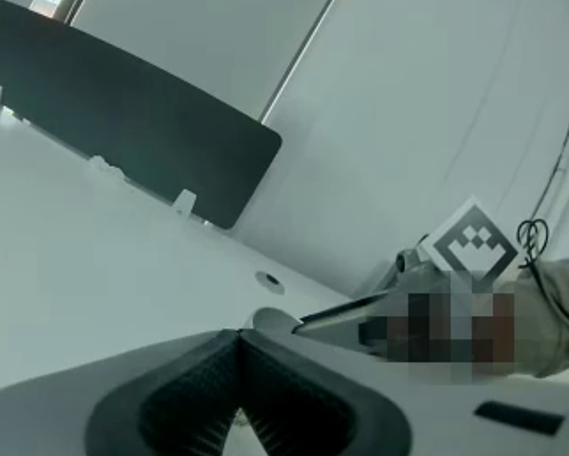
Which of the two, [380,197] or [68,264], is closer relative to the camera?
[68,264]

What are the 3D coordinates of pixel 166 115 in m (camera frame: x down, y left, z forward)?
(-0.224, 0.230, 0.469)

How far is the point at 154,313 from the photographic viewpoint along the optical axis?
0.279 metres

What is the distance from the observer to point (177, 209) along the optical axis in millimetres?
527

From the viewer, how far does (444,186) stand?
75.8cm

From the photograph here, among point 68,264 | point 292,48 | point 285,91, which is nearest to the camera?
point 68,264

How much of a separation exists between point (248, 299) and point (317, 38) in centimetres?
59.3

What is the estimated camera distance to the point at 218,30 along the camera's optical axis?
0.640 meters

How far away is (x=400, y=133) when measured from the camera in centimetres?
67.1

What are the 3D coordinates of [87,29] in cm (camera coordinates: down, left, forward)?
(-60.5, 57.8, 54.3)

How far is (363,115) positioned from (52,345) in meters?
0.719

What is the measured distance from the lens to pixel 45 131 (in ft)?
1.394

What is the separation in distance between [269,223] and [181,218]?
226 mm

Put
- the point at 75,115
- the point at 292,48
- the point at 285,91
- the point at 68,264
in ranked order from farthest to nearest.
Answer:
the point at 292,48 → the point at 285,91 → the point at 75,115 → the point at 68,264

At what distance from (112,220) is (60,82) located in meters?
0.353

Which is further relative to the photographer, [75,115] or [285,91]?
[285,91]

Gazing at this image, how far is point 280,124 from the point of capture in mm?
597

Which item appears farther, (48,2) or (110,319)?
(48,2)

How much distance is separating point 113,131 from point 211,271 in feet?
1.157

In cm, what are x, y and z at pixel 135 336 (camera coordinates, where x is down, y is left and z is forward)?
(11.4, 14.6, 23.6)

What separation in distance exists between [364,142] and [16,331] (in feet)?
2.390

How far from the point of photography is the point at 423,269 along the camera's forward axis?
23.3 cm

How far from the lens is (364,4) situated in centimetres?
53.6
